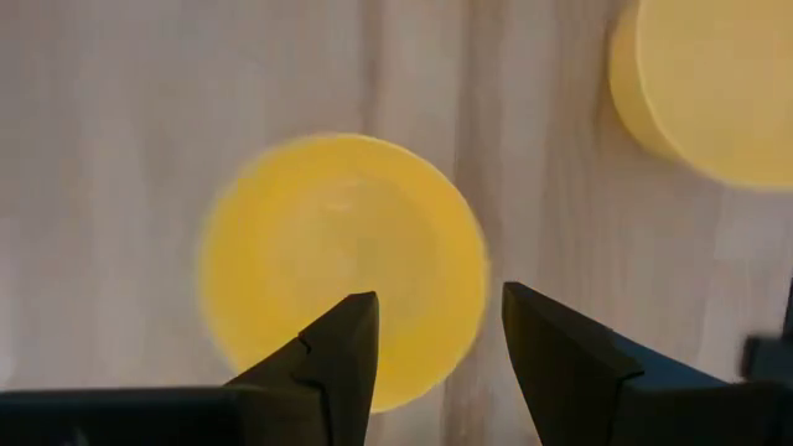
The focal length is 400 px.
Depth-wise, along the approach, the yellow mini bowl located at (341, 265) lies in front of the fingers by 9 cm.
The left-right offset of the yellow mini bowl with respect to the end effector is 4 cm left.
